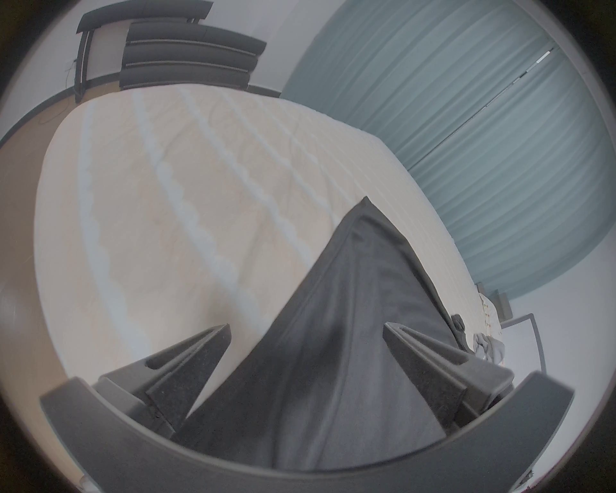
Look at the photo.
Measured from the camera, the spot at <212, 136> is 164 mm away.
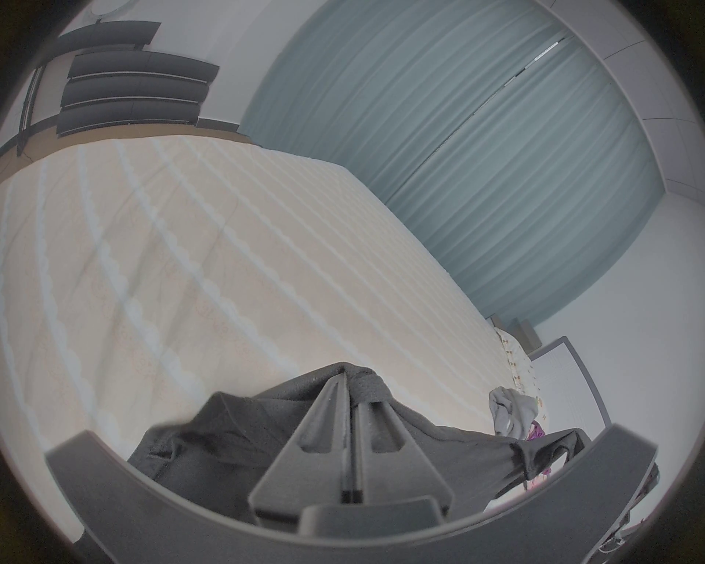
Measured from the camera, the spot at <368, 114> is 1072 mm away.
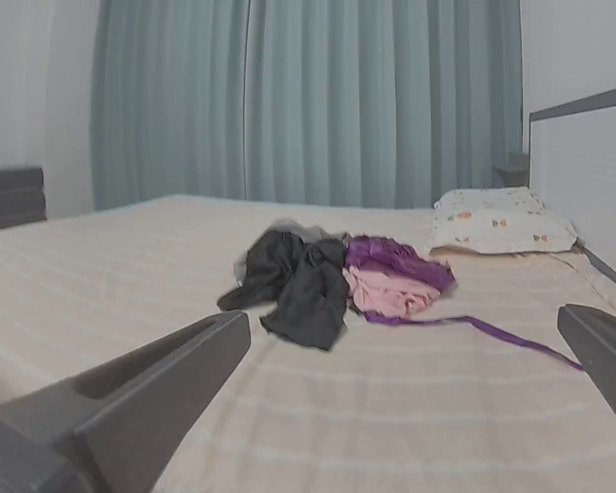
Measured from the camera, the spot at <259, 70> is 1970 mm away.
